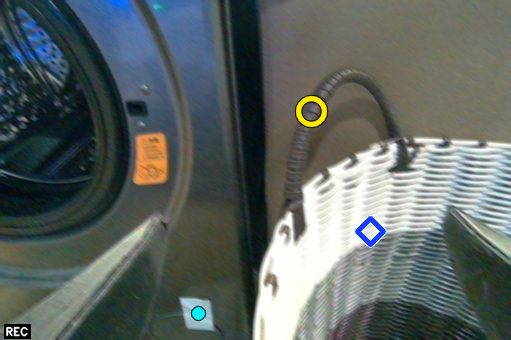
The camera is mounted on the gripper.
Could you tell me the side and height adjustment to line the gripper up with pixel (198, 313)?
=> left 4.1 inches, down 13.9 inches
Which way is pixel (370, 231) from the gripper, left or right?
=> right
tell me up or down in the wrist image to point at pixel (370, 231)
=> down
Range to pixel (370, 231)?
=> 13.7 inches
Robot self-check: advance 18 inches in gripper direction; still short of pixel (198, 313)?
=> no
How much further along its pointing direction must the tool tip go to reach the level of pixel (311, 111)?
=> 5.3 inches
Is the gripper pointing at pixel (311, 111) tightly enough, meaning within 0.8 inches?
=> no
